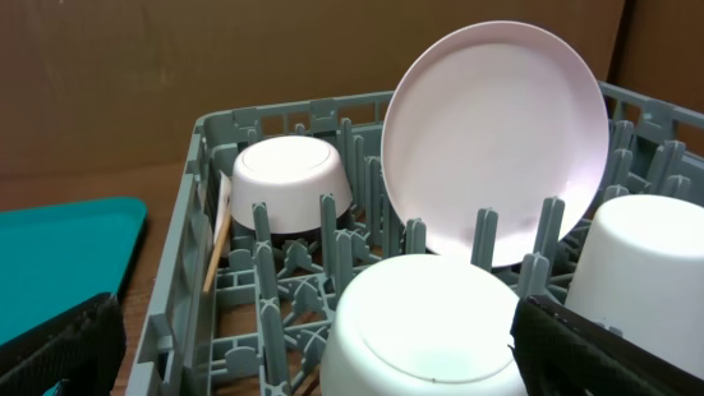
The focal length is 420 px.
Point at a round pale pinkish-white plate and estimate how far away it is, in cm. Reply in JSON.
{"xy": [495, 142], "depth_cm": 32.5}
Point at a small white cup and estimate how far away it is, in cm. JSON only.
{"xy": [654, 270], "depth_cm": 19.9}
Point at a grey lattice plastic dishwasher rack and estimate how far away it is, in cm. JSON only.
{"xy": [298, 111], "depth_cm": 50.0}
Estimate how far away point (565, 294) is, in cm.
30.2
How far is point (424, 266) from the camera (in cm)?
22.8
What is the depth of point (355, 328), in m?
0.19
